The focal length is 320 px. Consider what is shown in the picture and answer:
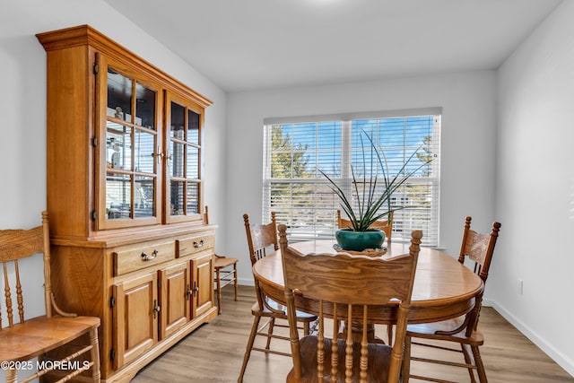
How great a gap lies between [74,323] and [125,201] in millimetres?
739

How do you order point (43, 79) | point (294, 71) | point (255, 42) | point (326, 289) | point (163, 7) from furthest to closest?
point (294, 71)
point (255, 42)
point (163, 7)
point (43, 79)
point (326, 289)

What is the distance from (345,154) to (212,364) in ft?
8.62

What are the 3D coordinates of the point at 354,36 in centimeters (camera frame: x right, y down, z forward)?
(58, -132, 276)

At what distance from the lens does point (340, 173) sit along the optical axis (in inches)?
153

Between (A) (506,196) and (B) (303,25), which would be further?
(A) (506,196)

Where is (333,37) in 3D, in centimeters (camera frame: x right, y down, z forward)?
(40, -132, 278)

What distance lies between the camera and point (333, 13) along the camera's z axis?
241 cm

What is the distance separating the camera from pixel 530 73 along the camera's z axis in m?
2.78

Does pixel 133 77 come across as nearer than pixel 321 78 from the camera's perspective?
Yes

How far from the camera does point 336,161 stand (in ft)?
12.8

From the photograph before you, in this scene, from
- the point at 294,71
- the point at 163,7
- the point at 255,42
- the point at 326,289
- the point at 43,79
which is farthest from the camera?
the point at 294,71

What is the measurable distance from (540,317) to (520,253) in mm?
578

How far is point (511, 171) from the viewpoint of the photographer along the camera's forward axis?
309cm

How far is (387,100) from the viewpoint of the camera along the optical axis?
3.72 m

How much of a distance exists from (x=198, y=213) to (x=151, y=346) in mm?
1126

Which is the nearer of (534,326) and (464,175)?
(534,326)

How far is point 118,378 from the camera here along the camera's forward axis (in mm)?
1871

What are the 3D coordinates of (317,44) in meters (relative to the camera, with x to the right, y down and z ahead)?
(0.28, -1.32, 2.91)

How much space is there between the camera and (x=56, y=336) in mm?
1500

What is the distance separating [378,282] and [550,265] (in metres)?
2.19

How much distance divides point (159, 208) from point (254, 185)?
187 centimetres

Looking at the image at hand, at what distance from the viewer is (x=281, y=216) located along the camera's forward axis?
4102 mm
